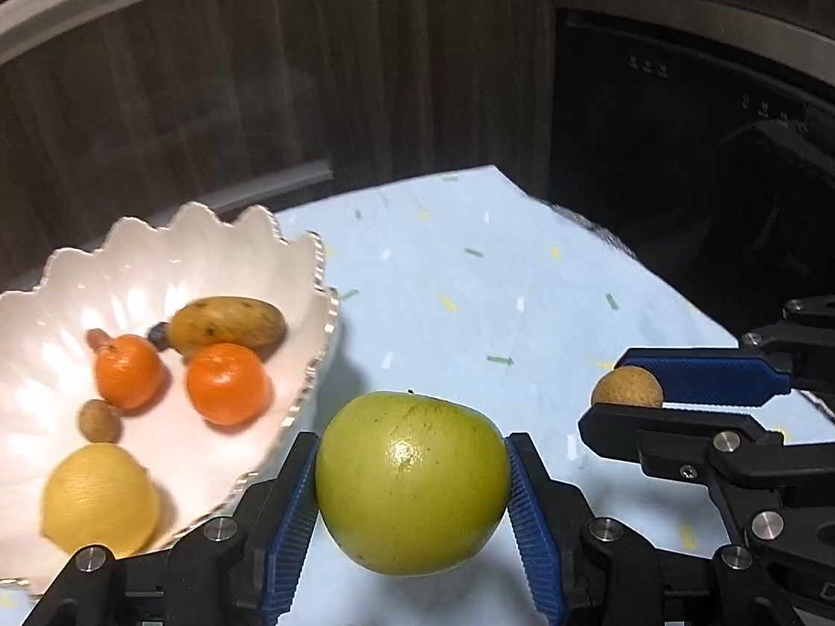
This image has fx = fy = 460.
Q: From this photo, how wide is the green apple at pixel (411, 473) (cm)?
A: Maybe 4.4 centimetres.
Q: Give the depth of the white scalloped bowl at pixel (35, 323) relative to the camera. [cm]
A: Close to 25.7 centimetres.
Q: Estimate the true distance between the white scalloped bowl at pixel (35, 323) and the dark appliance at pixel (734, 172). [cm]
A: Somewhere around 76.1 centimetres.
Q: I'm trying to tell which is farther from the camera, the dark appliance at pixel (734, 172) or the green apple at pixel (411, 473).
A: The dark appliance.
